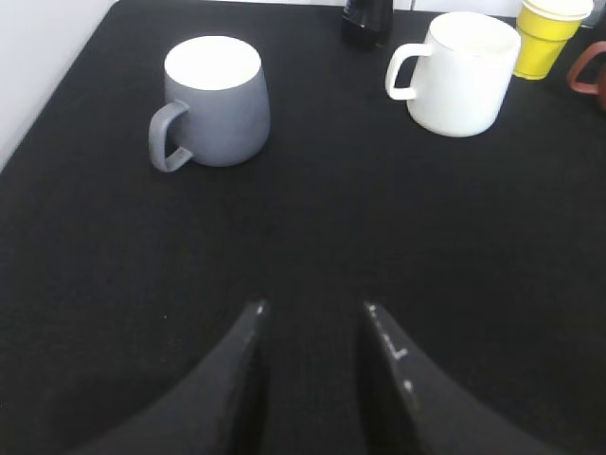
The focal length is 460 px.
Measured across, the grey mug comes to 8.8 cm.
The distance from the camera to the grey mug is 36.3 cm.
